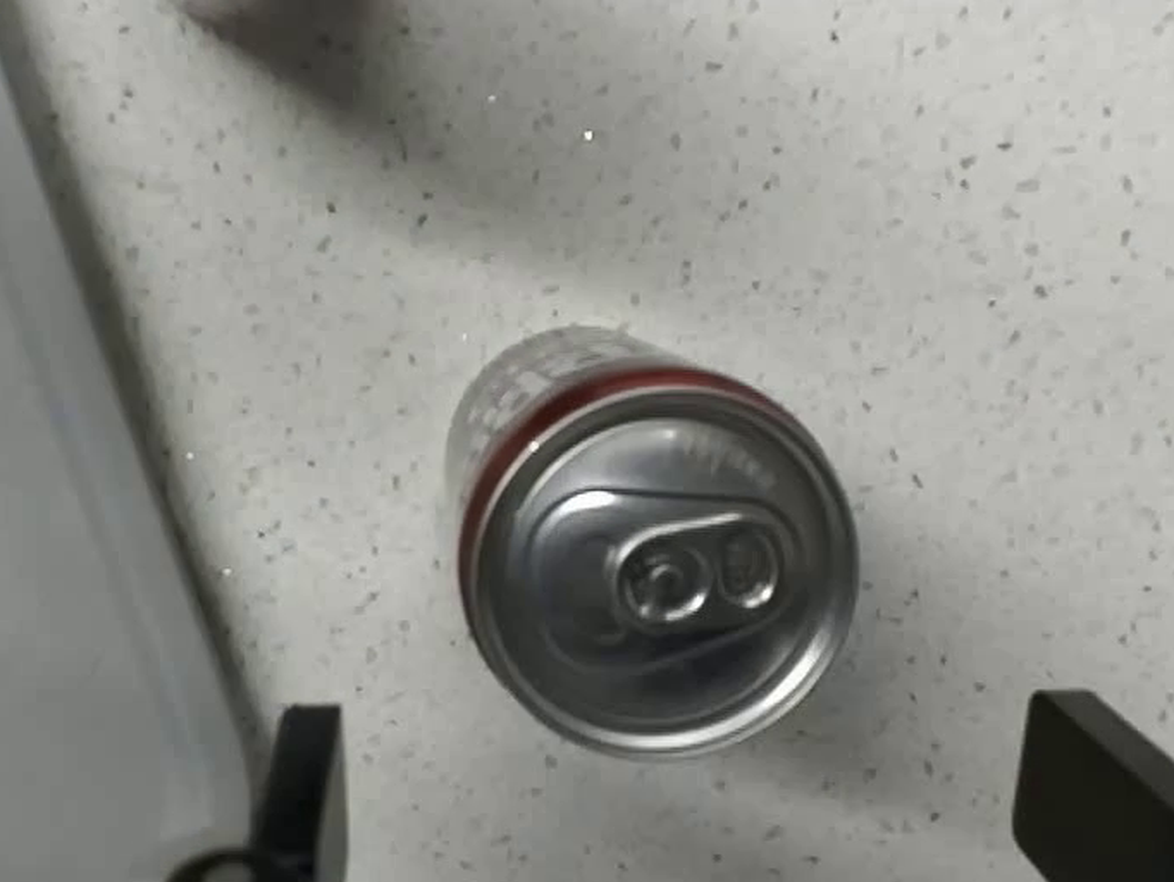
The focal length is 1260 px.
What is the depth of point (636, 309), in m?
0.266
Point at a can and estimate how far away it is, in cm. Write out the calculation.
Position in the image: (653, 522)
Endpoints: (565, 735), (712, 373)
Apparent size = √((712 − 565)² + (735 − 373)²) = 391 px
True size ≈ 5.5 cm
Distance = focal length × true size / apparent size = 1260 × 5.5 / 391 = 17.7 cm
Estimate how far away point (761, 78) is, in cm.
25.3
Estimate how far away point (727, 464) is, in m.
0.170
